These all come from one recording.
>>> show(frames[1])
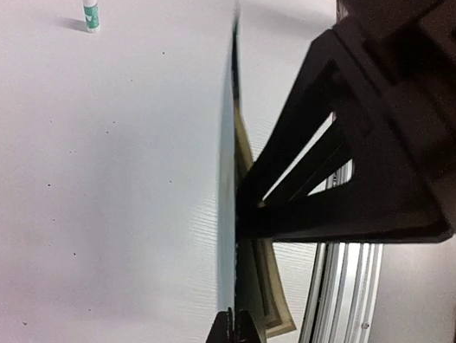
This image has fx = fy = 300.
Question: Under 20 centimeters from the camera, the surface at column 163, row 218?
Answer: no

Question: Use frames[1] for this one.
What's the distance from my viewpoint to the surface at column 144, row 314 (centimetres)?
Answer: The distance between the lens and the surface at column 144, row 314 is 32.0 centimeters.

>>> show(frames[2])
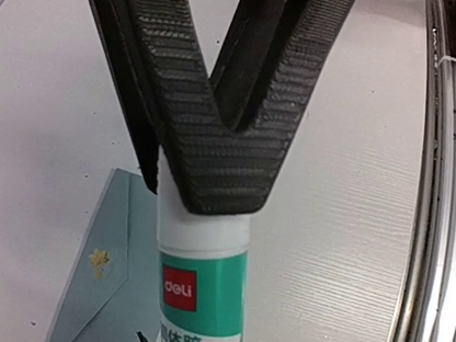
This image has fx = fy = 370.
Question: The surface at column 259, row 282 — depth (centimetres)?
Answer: The camera is separated from the surface at column 259, row 282 by 36.2 centimeters.

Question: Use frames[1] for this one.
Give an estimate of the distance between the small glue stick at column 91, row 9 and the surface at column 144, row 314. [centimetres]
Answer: The vector from the small glue stick at column 91, row 9 to the surface at column 144, row 314 has a length of 40.1 centimeters.

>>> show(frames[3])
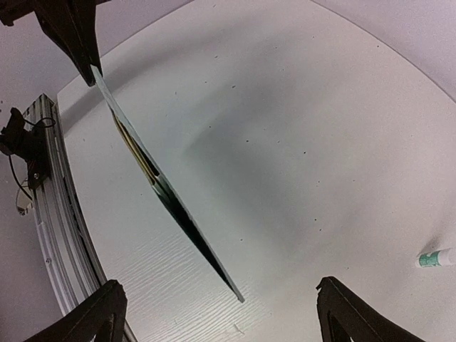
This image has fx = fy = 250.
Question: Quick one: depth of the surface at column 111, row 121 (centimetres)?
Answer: In this image, the depth of the surface at column 111, row 121 is roughly 46.9 centimeters.

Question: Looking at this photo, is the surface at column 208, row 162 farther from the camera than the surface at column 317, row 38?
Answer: no

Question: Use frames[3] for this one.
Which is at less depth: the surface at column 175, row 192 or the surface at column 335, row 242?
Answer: Of the surface at column 175, row 192 and the surface at column 335, row 242, nearest the camera position is the surface at column 335, row 242.

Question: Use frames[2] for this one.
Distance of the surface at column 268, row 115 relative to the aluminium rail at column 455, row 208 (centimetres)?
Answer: The 3D distance between the aluminium rail at column 455, row 208 and the surface at column 268, row 115 comes to 40.4 centimeters.

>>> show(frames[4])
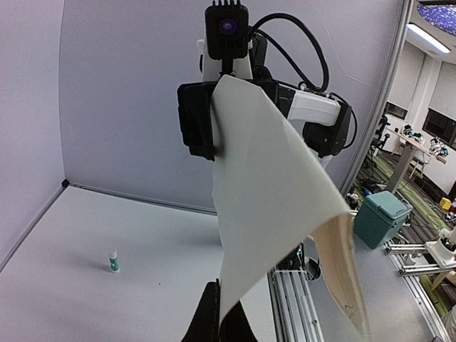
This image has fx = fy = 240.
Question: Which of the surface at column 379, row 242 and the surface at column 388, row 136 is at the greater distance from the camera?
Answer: Ranking the surface at column 379, row 242 and the surface at column 388, row 136 by depth, the farther comes out as the surface at column 388, row 136.

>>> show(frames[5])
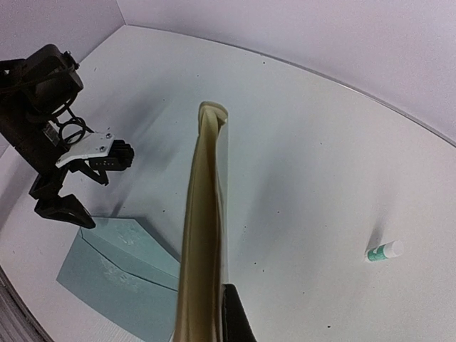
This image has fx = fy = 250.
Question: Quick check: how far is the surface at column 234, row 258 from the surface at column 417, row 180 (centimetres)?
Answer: Straight-line distance, the surface at column 234, row 258 to the surface at column 417, row 180: 34.9 centimeters.

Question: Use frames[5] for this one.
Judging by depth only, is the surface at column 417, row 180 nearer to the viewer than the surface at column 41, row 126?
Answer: no

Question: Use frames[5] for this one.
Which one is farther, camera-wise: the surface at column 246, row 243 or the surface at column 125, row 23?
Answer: Comparing the surface at column 125, row 23 and the surface at column 246, row 243, the more distant object is the surface at column 125, row 23.

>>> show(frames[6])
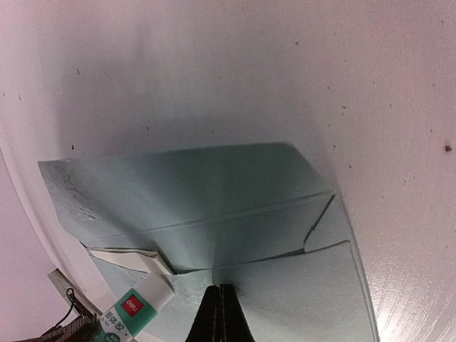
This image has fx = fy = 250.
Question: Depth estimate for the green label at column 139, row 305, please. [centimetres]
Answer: The scene depth at the green label at column 139, row 305 is 10.6 centimeters.

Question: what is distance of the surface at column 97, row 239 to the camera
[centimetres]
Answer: From the viewpoint of this photo, the surface at column 97, row 239 is 16.1 centimeters away.

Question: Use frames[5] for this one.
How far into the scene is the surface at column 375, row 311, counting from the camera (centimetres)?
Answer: Looking through the camera, the surface at column 375, row 311 is about 26.9 centimeters away.

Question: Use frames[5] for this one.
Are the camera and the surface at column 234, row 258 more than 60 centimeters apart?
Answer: no

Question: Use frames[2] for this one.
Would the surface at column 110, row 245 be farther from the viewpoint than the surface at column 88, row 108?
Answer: no

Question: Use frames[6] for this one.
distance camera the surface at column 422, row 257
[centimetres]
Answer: Looking through the camera, the surface at column 422, row 257 is about 4.6 centimeters away.

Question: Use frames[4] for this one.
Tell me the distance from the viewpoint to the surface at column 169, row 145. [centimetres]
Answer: From where the picture was taken, the surface at column 169, row 145 is about 74.8 centimeters away.

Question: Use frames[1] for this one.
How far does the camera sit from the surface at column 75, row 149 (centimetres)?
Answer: The surface at column 75, row 149 appears at a camera distance of 33.9 centimeters.

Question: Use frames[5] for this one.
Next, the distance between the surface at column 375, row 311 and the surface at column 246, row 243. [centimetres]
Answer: Measured in 3D, the distance from the surface at column 375, row 311 to the surface at column 246, row 243 is 22.4 centimeters.

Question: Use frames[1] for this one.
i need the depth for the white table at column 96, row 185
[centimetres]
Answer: The distance from the camera to the white table at column 96, row 185 is 33.8 centimeters.

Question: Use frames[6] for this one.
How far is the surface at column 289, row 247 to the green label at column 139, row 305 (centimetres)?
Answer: A straight line from the surface at column 289, row 247 to the green label at column 139, row 305 would be 8.5 centimeters long.

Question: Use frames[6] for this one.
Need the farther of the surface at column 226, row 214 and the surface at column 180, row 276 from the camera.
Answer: Seen from the camera, of the surface at column 226, row 214 and the surface at column 180, row 276 the further one is the surface at column 180, row 276.

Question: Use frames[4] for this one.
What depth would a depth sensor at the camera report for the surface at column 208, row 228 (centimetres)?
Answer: Judging by eye, the surface at column 208, row 228 is 75.9 centimeters from the camera.

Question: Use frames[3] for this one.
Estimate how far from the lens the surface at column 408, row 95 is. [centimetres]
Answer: The range from the camera to the surface at column 408, row 95 is 34.8 centimeters.

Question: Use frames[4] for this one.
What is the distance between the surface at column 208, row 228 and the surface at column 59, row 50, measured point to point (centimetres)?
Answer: The direct distance between the surface at column 208, row 228 and the surface at column 59, row 50 works out to 74.6 centimeters.

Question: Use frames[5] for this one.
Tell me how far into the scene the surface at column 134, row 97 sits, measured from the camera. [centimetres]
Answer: The surface at column 134, row 97 is at a depth of 48.2 centimeters.

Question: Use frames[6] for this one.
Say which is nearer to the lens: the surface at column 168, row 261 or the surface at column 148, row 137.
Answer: From the camera's viewpoint, the closer of the surface at column 168, row 261 and the surface at column 148, row 137 is the surface at column 148, row 137.

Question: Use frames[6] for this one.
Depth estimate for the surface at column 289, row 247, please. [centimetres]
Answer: Seen from the camera, the surface at column 289, row 247 lies at a depth of 6.8 centimeters.

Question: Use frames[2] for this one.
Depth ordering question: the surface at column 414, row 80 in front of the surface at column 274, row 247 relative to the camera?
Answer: no

